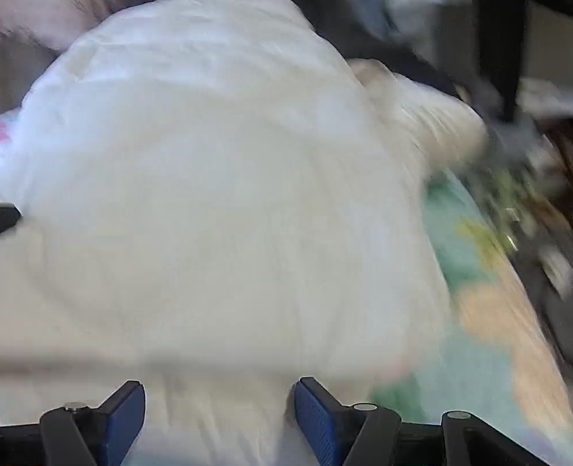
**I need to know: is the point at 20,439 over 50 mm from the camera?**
Yes

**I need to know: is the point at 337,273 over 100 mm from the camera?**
Yes

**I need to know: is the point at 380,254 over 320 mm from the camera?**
No

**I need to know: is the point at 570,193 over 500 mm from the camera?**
Yes

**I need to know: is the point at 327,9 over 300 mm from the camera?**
Yes

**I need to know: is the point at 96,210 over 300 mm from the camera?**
No

